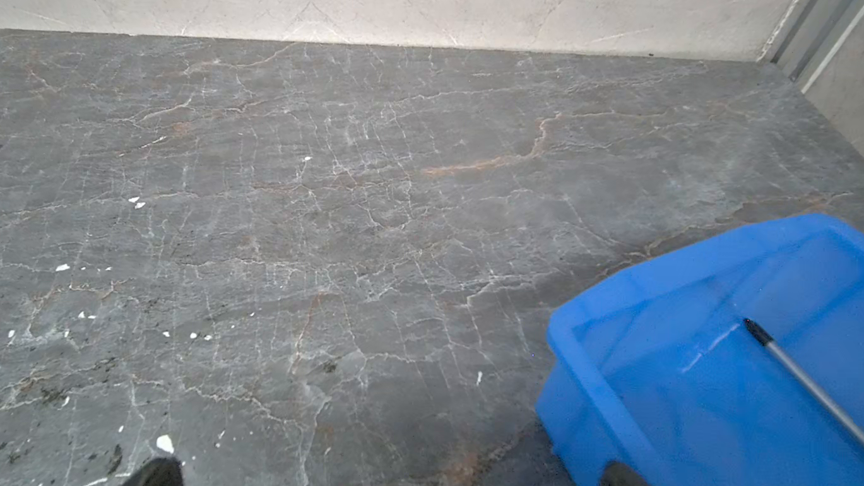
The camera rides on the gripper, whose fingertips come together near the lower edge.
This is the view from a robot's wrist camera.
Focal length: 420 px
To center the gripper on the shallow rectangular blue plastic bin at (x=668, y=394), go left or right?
right
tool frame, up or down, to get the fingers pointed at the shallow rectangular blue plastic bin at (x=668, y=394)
down
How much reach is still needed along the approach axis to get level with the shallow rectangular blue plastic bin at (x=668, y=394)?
0.070m
